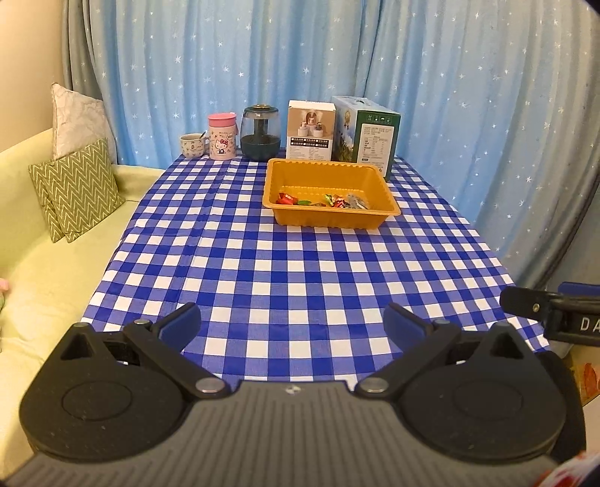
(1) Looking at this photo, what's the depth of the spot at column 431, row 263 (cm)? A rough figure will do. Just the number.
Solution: 50
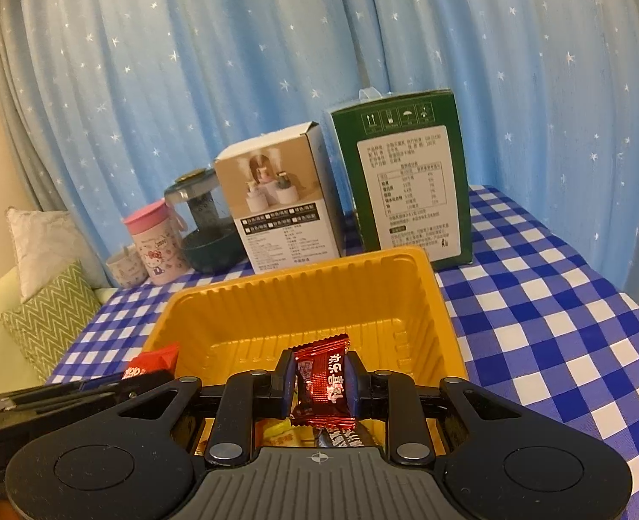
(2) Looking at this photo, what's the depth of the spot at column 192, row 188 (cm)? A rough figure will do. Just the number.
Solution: 47
